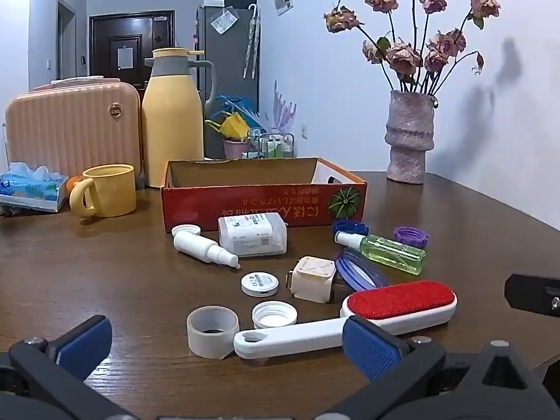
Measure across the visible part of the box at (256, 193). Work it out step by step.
Physical size ≈ 32.4 cm
Edges: (161, 196), (366, 191)
Size in pixels = √((366 − 161)² + (196 − 191)²) = 205 px
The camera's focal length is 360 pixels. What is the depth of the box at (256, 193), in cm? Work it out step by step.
Depth = focal length × physical size ÷ size in pixels = 360 × 32.4 ÷ 205 = 56.9 cm
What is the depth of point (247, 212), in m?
0.549
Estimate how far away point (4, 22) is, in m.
2.181
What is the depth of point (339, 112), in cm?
170.3
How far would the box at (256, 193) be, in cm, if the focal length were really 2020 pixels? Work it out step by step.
Depth = focal length × physical size ÷ size in pixels = 2020 × 32.4 ÷ 205 = 319.3 cm
